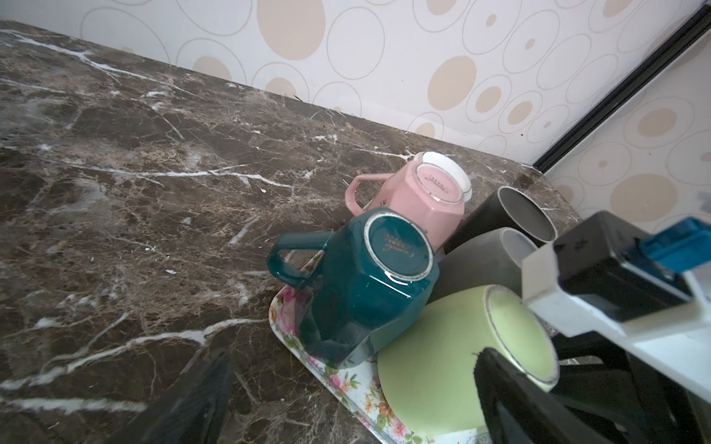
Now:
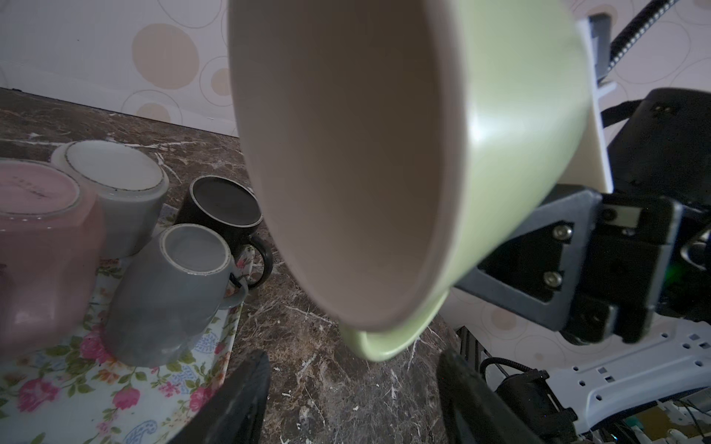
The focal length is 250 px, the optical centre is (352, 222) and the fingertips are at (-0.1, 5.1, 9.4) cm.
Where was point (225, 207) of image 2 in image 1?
[526, 219]
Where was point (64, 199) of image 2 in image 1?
[455, 195]
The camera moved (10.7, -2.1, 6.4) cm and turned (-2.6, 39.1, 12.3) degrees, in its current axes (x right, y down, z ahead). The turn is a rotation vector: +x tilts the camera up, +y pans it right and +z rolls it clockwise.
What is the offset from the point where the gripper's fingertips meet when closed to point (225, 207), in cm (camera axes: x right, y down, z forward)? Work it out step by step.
In image 1: (526, 219)
Lens distortion: small
Without the rotation = (526, 219) rotated by (2.6, -39.1, -12.3) degrees = (330, 195)
Disparity in x = 330 - 225 = 105 px
Pixels from centre = 330 - 352 = -22 px
Depth = (focal length · move right - pixels from centre · move ahead) / disparity = (250 · 10.7 - (-22) · 6.4) / 105 = (2675 - (-140.8)) / 105 = 2815.8 / 105 = 26.8 cm
Right of the camera ≈ -13.6 cm
Down from the camera ≈ -1.4 cm
Offset = (right, down, depth) - fingertips = (-13.6, -1.4, 26.8) - (-0.1, 5.1, 9.4) = (-13.5, -6.5, 17.4) cm
Between the fingers? no
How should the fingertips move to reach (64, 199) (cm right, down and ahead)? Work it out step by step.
In image 1: (455, 195)
Lens distortion: small
Without the rotation = (455, 195) rotated by (2.6, -39.1, -12.3) degrees = (269, 182)
Disparity in x = 269 - 64 = 205 px
Pixels from centre = 269 - 352 = -83 px
Depth = (focal length · move right - pixels from centre · move ahead) / disparity = (250 · 10.7 - (-83) · 6.4) / 205 = (2675 - (-531.2)) / 205 = 3206.2 / 205 = 15.6 cm
Right of the camera ≈ -18.1 cm
Down from the camera ≈ -1.3 cm
Offset = (right, down, depth) - fingertips = (-18.1, -1.3, 15.6) - (-0.1, 5.1, 9.4) = (-18.0, -6.4, 6.2) cm
Between the fingers? no
